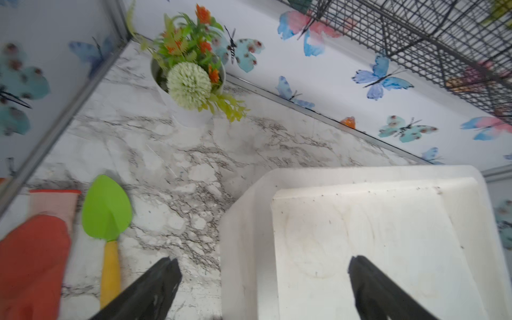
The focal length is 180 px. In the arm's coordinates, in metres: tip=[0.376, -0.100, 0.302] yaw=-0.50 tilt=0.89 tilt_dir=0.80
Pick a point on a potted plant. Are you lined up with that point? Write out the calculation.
Potted plant: pixel (187, 68)
Going straight down, the gripper lands at: (211, 246)
Offset right in the picture ≈ -0.070 m
Offset up in the picture ≈ 0.232 m
Picture right, in the arm's axes = (cos(yaw), sin(yaw)) = (cos(-0.50), sin(-0.50)) = (0.878, -0.479)
Picture up, in the arm's axes = (-sin(yaw), cos(yaw)) = (0.479, 0.878)
Move = offset right × picture right + offset up × picture up = -0.070 × (0.878, -0.479) + 0.232 × (0.479, 0.878) = (0.050, 0.237) m
Target = tip + move = (0.376, -0.100) + (0.050, 0.237) = (0.426, 0.137) m
Distance to move = √(0.050² + 0.237²) = 0.242 m
Lined up (within 0.02 m)? 0.242 ≥ 0.02, so no
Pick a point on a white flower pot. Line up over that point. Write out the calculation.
White flower pot: pixel (189, 118)
Going straight down, the gripper lands at: (211, 246)
Offset right in the picture ≈ -0.070 m
Offset up in the picture ≈ 0.230 m
Picture right, in the arm's axes = (cos(yaw), sin(yaw)) = (cos(-0.50), sin(-0.50)) = (0.878, -0.479)
Picture up, in the arm's axes = (-sin(yaw), cos(yaw)) = (0.479, 0.878)
Move = offset right × picture right + offset up × picture up = -0.070 × (0.878, -0.479) + 0.230 × (0.479, 0.878) = (0.049, 0.235) m
Target = tip + move = (0.376, -0.100) + (0.049, 0.235) = (0.425, 0.135) m
Distance to move = √(0.049² + 0.235²) = 0.240 m
Lined up before moving (within 0.02 m)? 0.240 ≥ 0.02, so no
